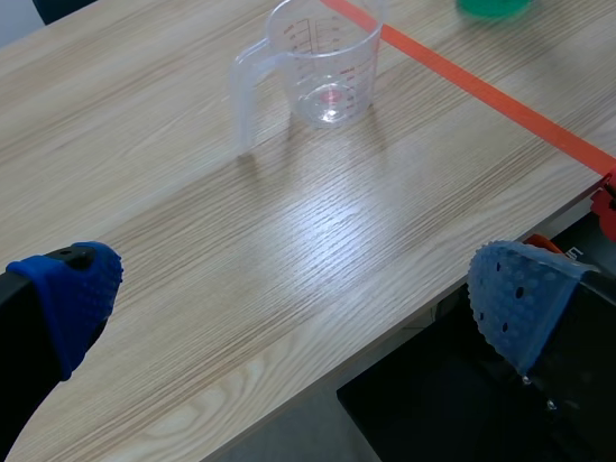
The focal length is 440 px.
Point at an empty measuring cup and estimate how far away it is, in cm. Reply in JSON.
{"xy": [324, 57], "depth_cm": 31.6}
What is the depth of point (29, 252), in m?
0.379
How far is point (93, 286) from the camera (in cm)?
9.7
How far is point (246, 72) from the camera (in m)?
0.344
